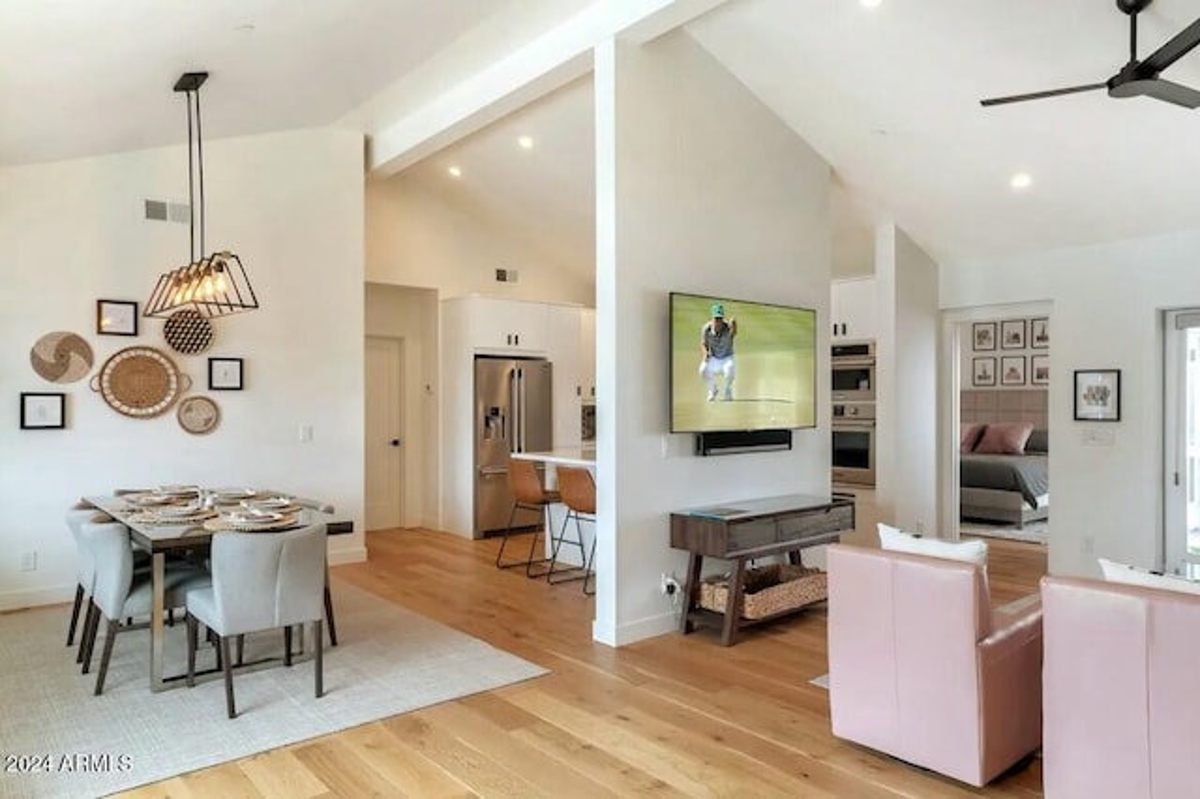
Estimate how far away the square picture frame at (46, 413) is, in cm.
515.2
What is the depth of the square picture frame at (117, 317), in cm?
539.8
